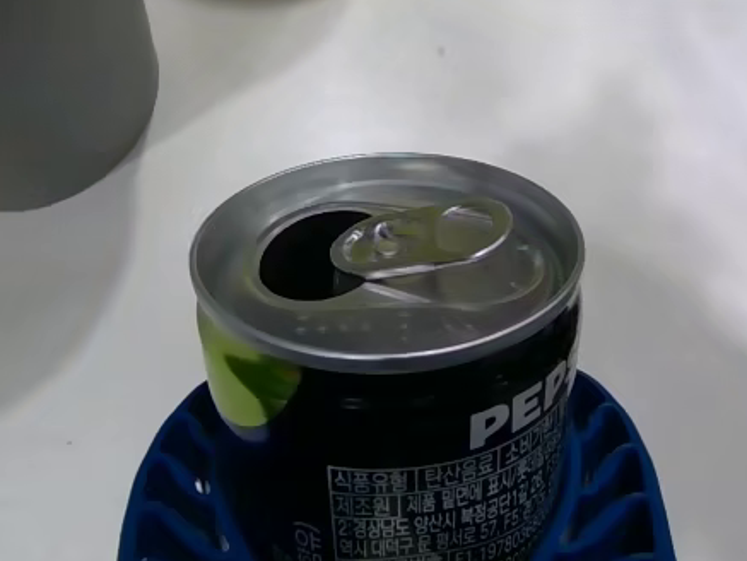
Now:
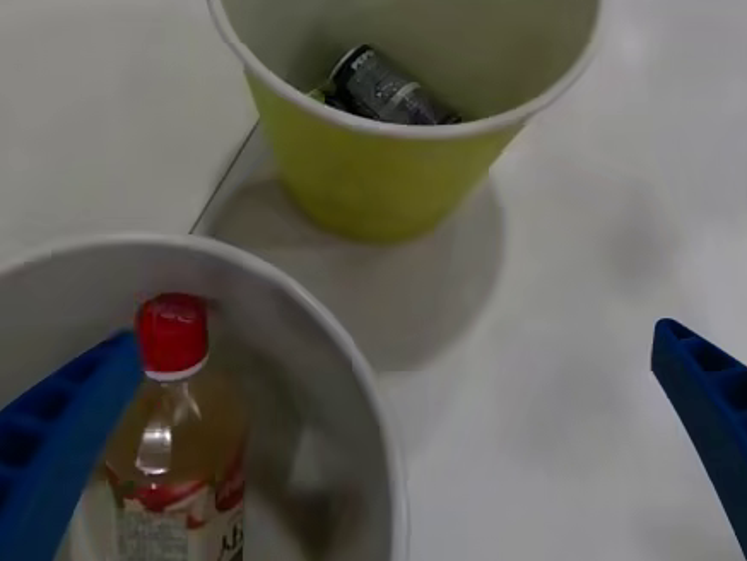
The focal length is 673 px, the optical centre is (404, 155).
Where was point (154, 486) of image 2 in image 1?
out of view
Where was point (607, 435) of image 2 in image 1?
[484, 110]
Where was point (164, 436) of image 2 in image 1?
out of view
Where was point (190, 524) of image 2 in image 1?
out of view
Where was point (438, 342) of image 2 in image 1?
out of view
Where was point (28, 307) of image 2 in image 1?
out of view
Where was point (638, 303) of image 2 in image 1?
out of view
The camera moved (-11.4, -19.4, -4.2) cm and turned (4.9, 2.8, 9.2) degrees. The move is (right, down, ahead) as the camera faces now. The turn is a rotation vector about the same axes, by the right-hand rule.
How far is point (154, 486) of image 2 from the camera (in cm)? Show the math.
Same point in image 1: out of view, so can't triangulate
Depth ≈ 29.5 cm
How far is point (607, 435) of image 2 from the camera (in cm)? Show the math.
Same point in image 1: (484, 110)
Lens distortion: small
Without the rotation = (484, 110) rotated by (-4.9, -2.8, -9.2) degrees = (447, 158)
Shift in y = 158 − 435 = -277 px
Pixels from centre = 158 − 155 = 3 px
Depth = (focal length × move down − pixels from centre × move ahead) / shift = (673 × (-19.4) − 3 × (-4.2)) / (-277) = (-13056.2 − (-12.6)) / (-277) = -13043.6 / (-277) = 47.1 cm
